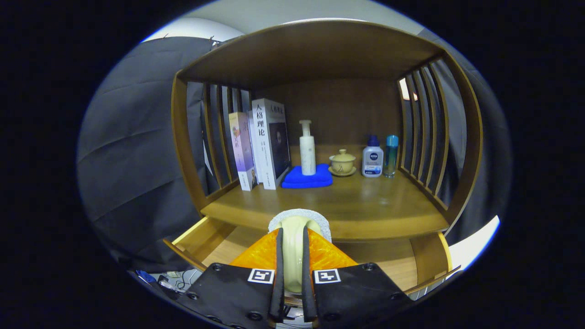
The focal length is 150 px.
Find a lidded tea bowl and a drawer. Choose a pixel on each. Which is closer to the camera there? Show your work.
Lidded tea bowl: at (342, 162), depth ≈ 40.9 cm
Drawer: at (205, 237), depth ≈ 27.1 cm
Comparison: 27.1 < 40.9
Closer to the camera: drawer
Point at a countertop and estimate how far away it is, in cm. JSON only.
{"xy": [365, 205], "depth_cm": 27.3}
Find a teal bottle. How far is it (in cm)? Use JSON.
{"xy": [391, 155], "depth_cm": 36.8}
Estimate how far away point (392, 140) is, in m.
0.35
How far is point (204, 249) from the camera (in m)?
0.26
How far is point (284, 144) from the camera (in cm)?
45.8
